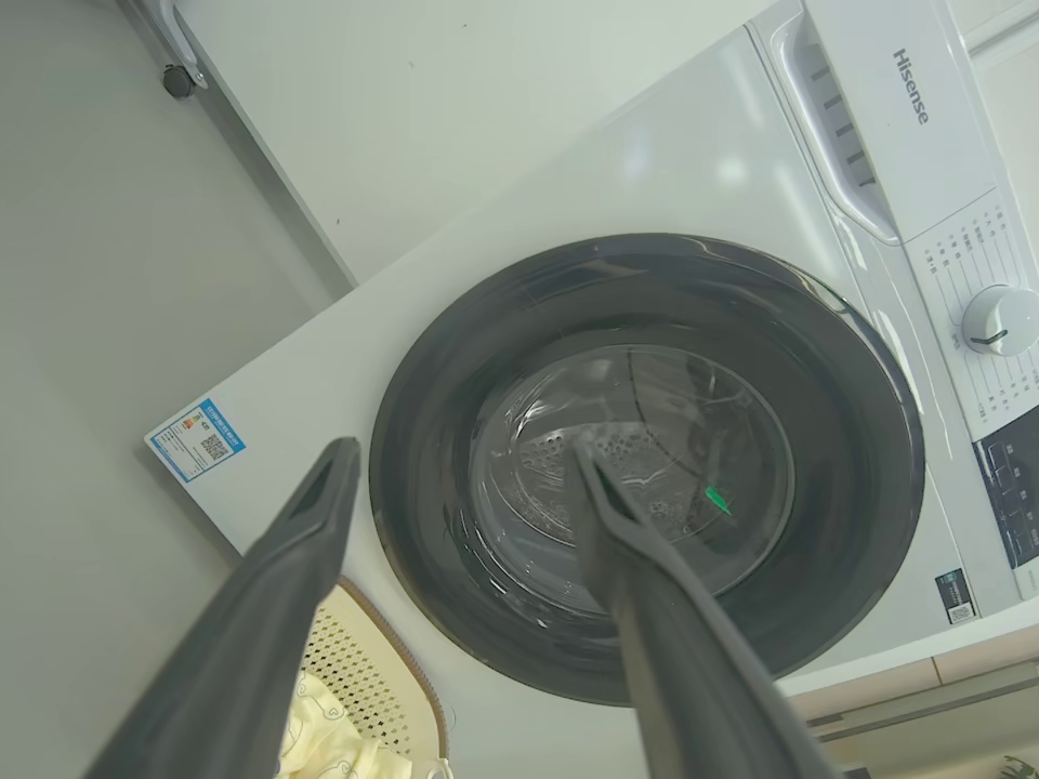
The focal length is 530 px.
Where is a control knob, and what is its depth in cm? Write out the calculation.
Location: (1000, 320)
Edges: (997, 354), (1009, 286)
Apparent span = sqrt((1009 - 997)**2 + (354 - 286)**2) = 69 px
True span ~ 5.1 cm
Depth = focal length * true span / apparent span = 530 * 5.1 / 69 = 39.2 cm
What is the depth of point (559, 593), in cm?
57.9
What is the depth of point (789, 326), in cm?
41.1
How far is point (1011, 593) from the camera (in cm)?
46.9
